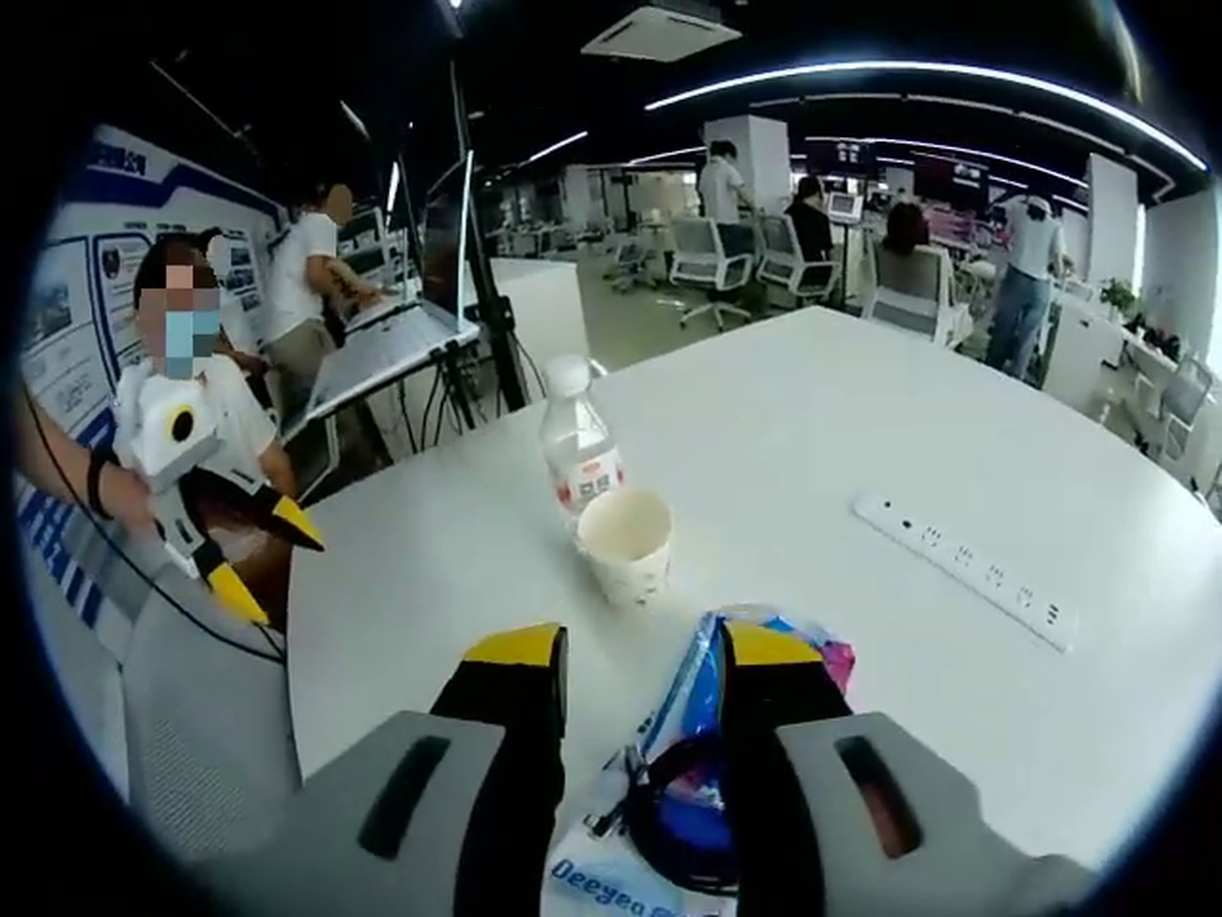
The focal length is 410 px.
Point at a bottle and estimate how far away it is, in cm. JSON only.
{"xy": [579, 444], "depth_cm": 28.2}
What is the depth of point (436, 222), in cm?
51.6
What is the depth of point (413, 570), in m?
0.35
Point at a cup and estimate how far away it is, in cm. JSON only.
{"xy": [625, 526], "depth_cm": 30.1}
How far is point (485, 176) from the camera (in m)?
4.35
